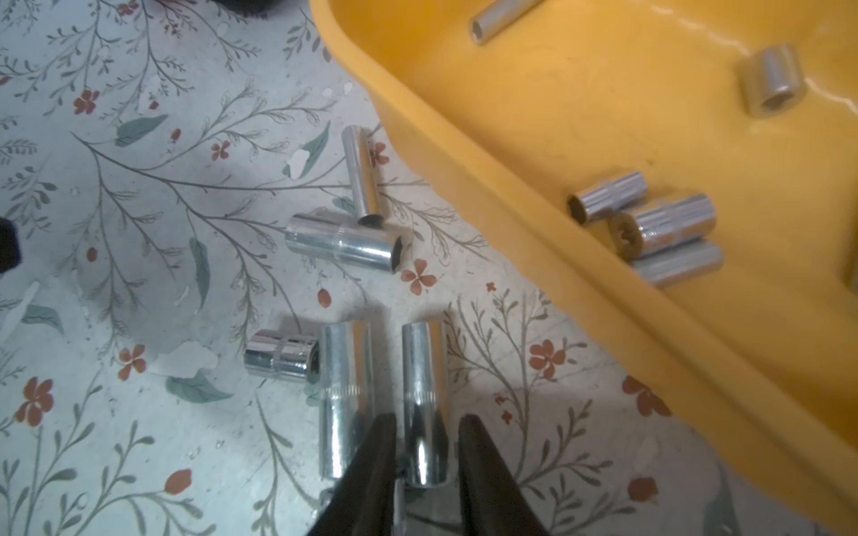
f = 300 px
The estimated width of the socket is 15 millimeters.
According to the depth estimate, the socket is 109 millimeters from the camera.
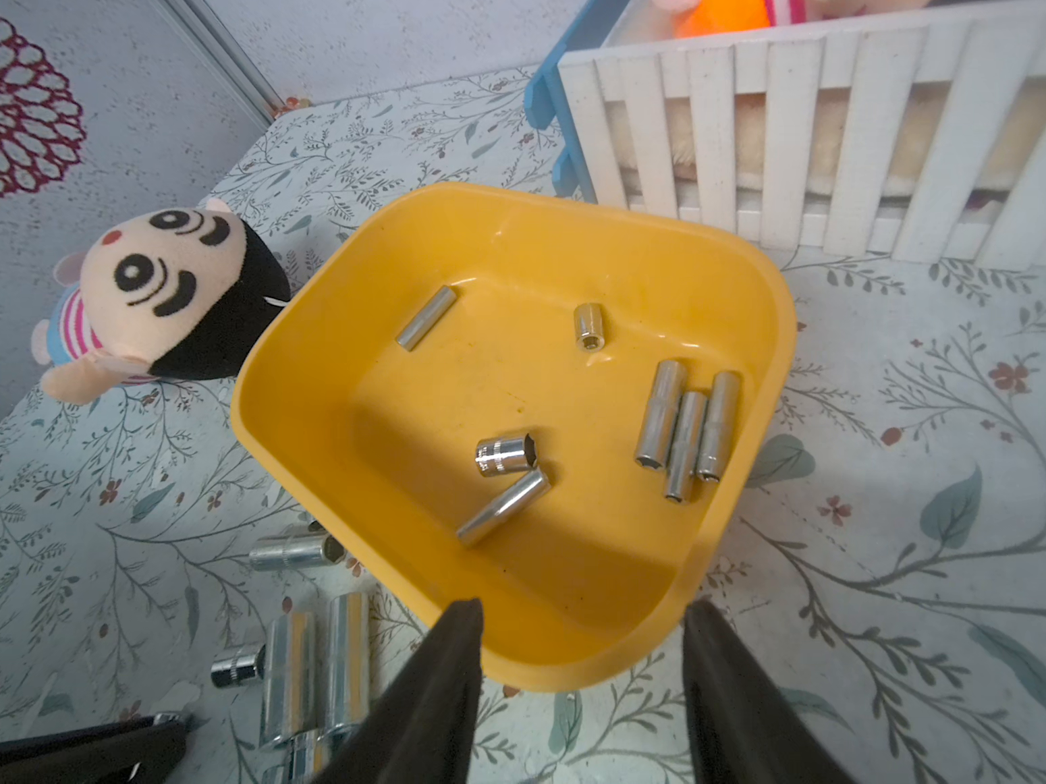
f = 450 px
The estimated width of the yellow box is 170 millimeters.
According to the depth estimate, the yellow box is 247 millimeters from the camera.
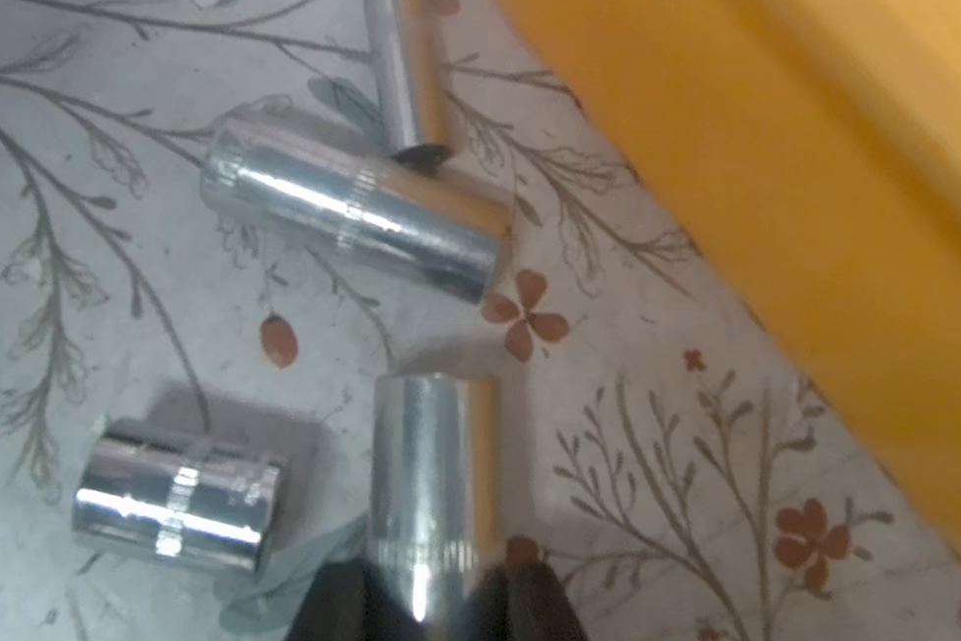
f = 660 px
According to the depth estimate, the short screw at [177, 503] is 90 millimeters from the camera.
